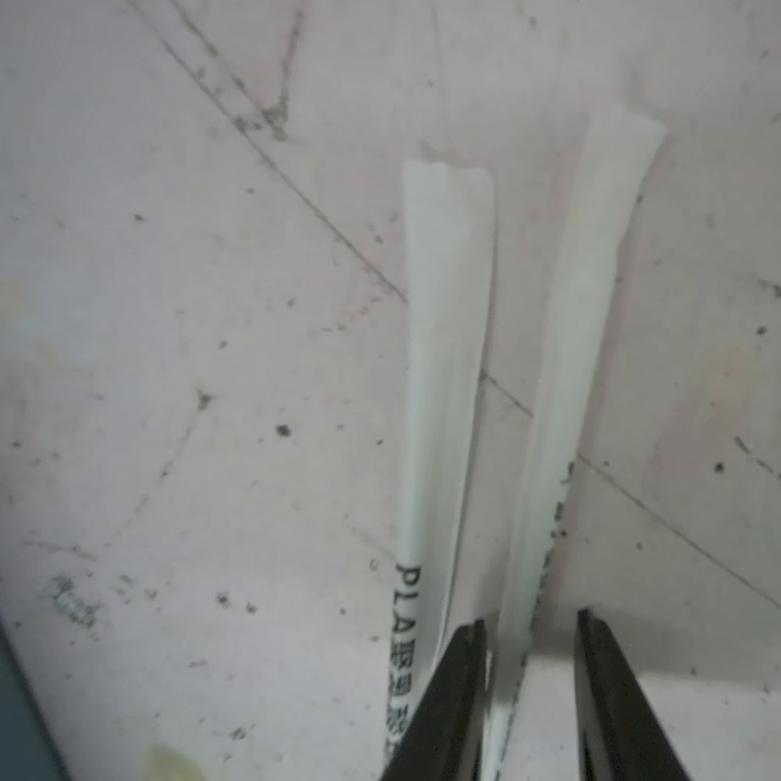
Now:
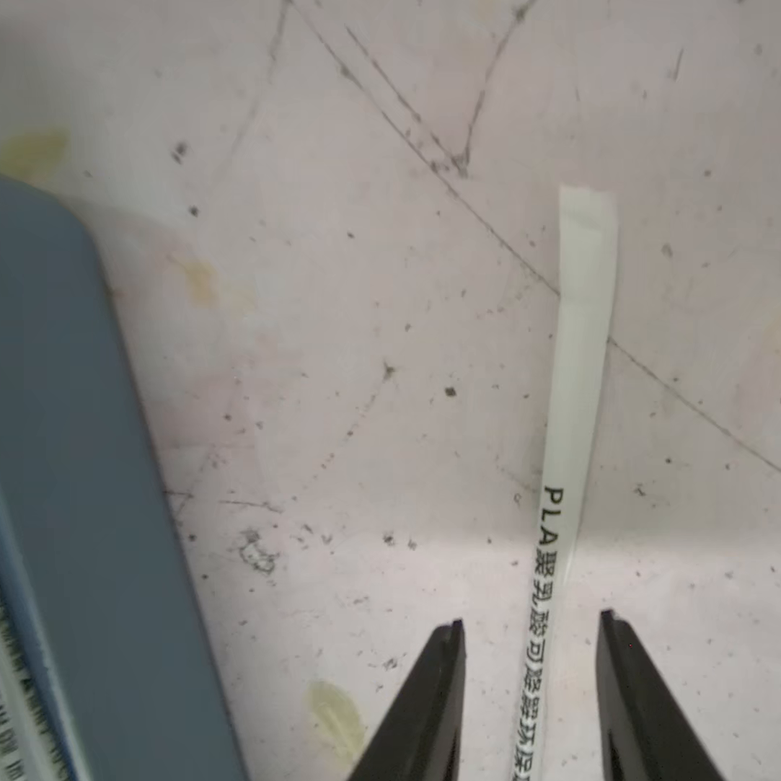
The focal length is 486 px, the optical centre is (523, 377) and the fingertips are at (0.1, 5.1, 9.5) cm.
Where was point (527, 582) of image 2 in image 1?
[386, 666]
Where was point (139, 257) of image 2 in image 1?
out of view
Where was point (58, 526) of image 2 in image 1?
out of view
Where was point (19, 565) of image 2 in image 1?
out of view
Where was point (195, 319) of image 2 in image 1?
out of view
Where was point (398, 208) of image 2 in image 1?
[197, 182]
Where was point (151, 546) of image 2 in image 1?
out of view
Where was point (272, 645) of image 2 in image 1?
[103, 702]
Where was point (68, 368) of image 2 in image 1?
out of view
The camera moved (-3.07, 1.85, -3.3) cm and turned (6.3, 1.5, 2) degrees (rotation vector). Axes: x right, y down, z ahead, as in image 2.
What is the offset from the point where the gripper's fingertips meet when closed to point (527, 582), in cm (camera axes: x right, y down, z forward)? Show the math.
In image 1: (386, 666)
Lens distortion: small
With the camera's turn undone = (386, 666) rotated by (-6.3, -1.5, -2) degrees = (373, 752)
Disparity in y = 752 - 582 = 170 px
Pixels from centre = 752 - 377 = 375 px
Depth = (focal length * move down - pixels from centre * move ahead) / disparity = (486 * 1.85 - 375 * (-3.3)) / 170 = (899.1 - (-1237.5)) / 170 = 2136.6 / 170 = 12.6 cm
Right of the camera ≈ 0.1 cm
Down from the camera ≈ 5.0 cm
From the fingertips = (right, down, depth) - fingertips = (0.1, 5.0, 12.6) - (0.1, 5.1, 9.5) = (0.0, -0.1, 3.1) cm
If I closed now, would that point be between the fingertips? no
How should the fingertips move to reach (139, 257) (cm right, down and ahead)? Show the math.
In image 1: out of view, so can't triangulate
Depth ≈ 12.8 cm
Right of the camera ≈ -10.2 cm
Down from the camera ≈ -3.0 cm
From the fingertips = (right, down, depth) - fingertips = (-10.2, -3.0, 12.8) - (0.1, 5.1, 9.5) = (-10.3, -8.1, 3.3) cm
If I closed now, would that point be between the fingertips? no
